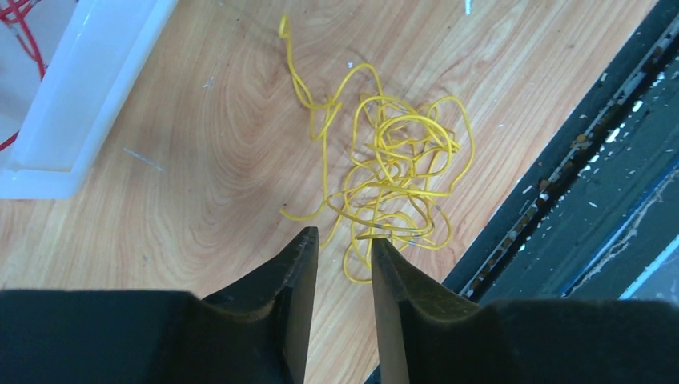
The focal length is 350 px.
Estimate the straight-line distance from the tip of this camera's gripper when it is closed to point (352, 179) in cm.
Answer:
6.9

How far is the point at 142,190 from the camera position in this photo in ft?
0.632

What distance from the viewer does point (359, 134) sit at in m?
0.202

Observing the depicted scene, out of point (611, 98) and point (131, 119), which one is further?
point (611, 98)

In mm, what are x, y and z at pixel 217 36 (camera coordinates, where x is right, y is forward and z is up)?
(-64, 171, 79)

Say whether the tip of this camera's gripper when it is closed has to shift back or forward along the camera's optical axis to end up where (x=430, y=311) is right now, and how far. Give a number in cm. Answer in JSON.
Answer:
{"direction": "back", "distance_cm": 8.0}

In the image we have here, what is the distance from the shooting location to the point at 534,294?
0.906 feet

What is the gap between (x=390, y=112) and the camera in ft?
0.657

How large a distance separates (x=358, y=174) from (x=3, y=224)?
0.198 m

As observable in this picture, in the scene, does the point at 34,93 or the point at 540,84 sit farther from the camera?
the point at 540,84

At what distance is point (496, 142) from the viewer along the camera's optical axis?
21.9cm

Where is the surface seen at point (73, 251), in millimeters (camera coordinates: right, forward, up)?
(-159, 199, -33)

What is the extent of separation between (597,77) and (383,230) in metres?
0.165

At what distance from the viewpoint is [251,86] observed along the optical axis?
18.2 centimetres

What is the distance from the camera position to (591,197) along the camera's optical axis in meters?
0.251

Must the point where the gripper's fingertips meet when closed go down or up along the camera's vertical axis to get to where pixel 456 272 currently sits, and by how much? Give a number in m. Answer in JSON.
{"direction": "down", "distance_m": 0.042}

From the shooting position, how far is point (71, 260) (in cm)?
20.1

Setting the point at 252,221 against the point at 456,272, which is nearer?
the point at 252,221

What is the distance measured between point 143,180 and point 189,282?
0.071 metres

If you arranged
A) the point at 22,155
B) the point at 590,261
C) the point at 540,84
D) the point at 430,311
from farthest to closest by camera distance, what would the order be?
the point at 590,261 → the point at 540,84 → the point at 22,155 → the point at 430,311

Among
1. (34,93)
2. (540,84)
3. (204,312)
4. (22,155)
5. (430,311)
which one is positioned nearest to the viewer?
(204,312)

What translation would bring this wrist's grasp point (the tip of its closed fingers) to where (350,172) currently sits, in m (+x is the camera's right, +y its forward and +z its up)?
(0.003, 0.061, 0.033)

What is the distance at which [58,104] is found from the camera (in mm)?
132

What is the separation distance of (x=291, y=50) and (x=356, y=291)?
0.162 meters

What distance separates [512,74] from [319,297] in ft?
0.620

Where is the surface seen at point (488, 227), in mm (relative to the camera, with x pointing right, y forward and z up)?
(109, 263, -24)
